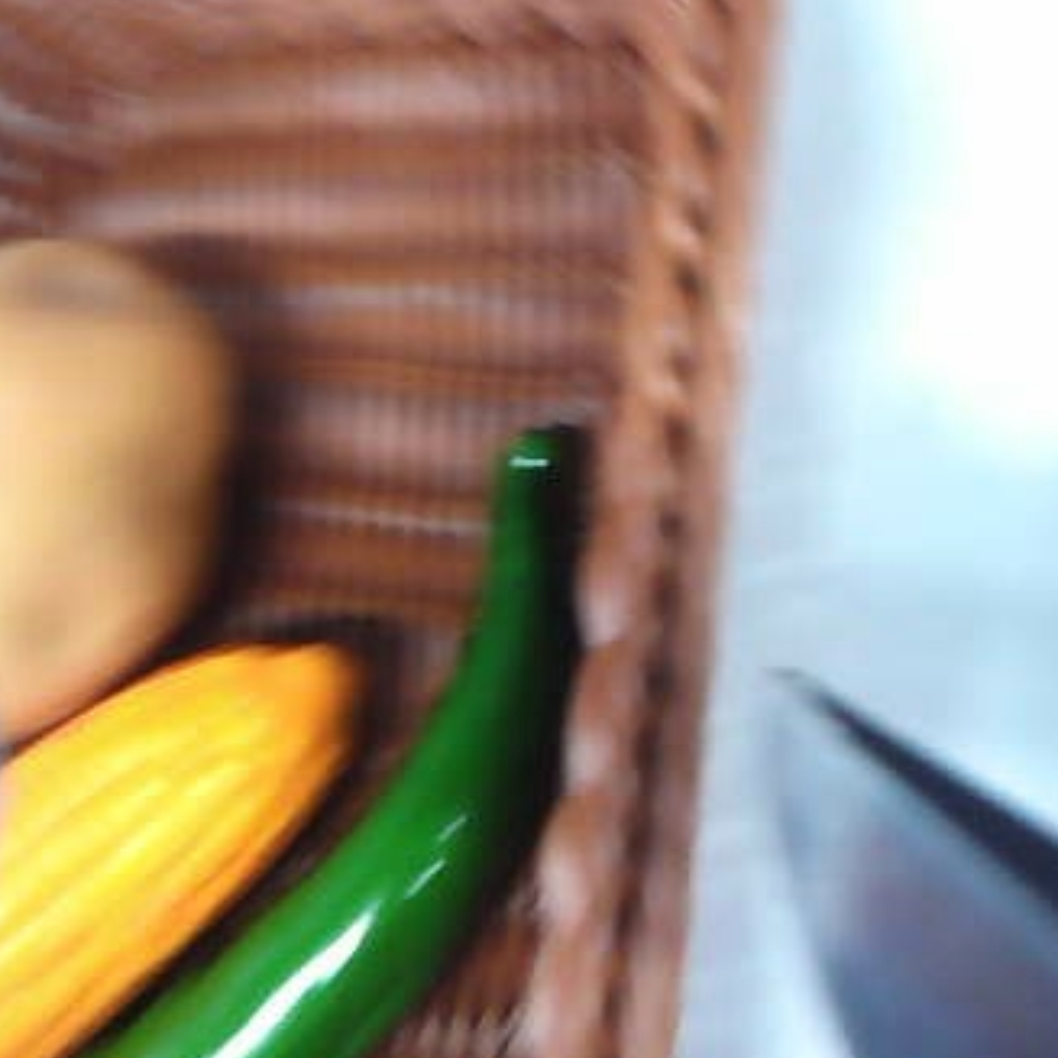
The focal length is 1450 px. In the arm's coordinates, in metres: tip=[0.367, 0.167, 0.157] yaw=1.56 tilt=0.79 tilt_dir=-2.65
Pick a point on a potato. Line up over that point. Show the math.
Potato: at (11, 506)
Going straight down, the gripper lands at: (606, 769)
Gap right in the image ~ -0.087 m
Gap up in the image ~ 0.040 m
Image right, in the arm's axes = (cos(yaw), sin(yaw)) = (cos(1.56), sin(1.56)) = (0.011, 1.000)
Image up, in the arm's axes = (-sin(yaw), cos(yaw)) = (-1.000, 0.011)
Move = gap right * image right + gap up * image up = -0.087 * (0.011, 1.000) + 0.040 * (-1.000, 0.011) = (-0.041, -0.087) m
New position = tip + move = (0.367, 0.167) + (-0.041, -0.087) = (0.326, 0.080) m
Distance to move = sqrt((-0.041)**2 + (-0.087)**2) = 0.096 m
Lined up before the move (within 0.02 m)? 0.096 >= 0.02, so no
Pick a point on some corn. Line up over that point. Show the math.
Corn: at (153, 804)
Going straight down, the gripper lands at: (606, 769)
Gap right in the image ~ -0.074 m
Gap up in the image ~ -0.004 m
Image right, in the arm's axes = (cos(yaw), sin(yaw)) = (cos(1.56), sin(1.56)) = (0.011, 1.000)
Image up, in the arm's axes = (-sin(yaw), cos(yaw)) = (-1.000, 0.011)
Move = gap right * image right + gap up * image up = -0.074 * (0.011, 1.000) + (-0.004) * (-1.000, 0.011) = (0.003, -0.074) m
New position = tip + move = (0.367, 0.167) + (0.003, -0.074) = (0.370, 0.093) m
Distance to move = sqrt(0.003**2 + (-0.074)**2) = 0.074 m
Lined up before the move (within 0.02 m)? 0.074 >= 0.02, so no
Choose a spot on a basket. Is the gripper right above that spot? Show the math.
Basket: at (370, 21)
Going straight down, the gripper lands at: (606, 769)
Gap right in the image ~ -0.048 m
Gap up in the image ~ 0.140 m
Image right, in the arm's axes = (cos(yaw), sin(yaw)) = (cos(1.56), sin(1.56)) = (0.011, 1.000)
Image up, in the arm's axes = (-sin(yaw), cos(yaw)) = (-1.000, 0.011)
Move = gap right * image right + gap up * image up = -0.048 * (0.011, 1.000) + 0.140 * (-1.000, 0.011) = (-0.141, -0.046) m
New position = tip + move = (0.367, 0.167) + (-0.141, -0.046) = (0.226, 0.121) m
Distance to move = sqrt((-0.141)**2 + (-0.046)**2) = 0.148 m
Lined up (within 0.02 m)? 0.148 >= 0.02, so no
